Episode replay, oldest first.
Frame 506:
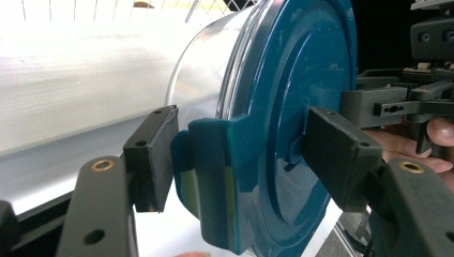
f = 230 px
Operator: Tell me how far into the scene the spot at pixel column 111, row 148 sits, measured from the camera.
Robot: About 0.270m from the camera.
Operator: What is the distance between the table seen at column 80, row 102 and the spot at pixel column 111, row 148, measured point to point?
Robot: The distance is about 0.062m.
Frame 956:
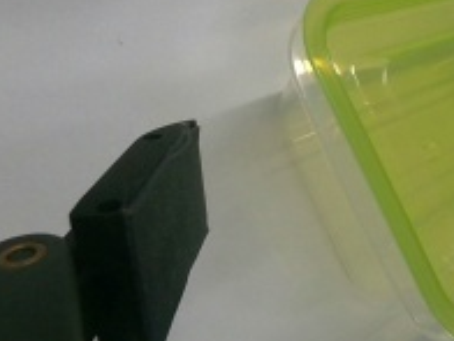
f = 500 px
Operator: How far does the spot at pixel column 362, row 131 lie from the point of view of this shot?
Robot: I'd say 0.128m.
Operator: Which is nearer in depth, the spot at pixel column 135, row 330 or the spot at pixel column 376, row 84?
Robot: the spot at pixel column 135, row 330
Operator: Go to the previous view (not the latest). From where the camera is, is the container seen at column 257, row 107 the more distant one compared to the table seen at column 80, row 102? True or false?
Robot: false
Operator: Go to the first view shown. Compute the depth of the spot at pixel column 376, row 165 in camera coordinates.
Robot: I'd say 0.072m.
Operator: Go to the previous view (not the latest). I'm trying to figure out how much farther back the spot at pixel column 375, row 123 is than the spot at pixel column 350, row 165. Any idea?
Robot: 0.078m behind.
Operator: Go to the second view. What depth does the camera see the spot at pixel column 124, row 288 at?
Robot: 0.079m from the camera.
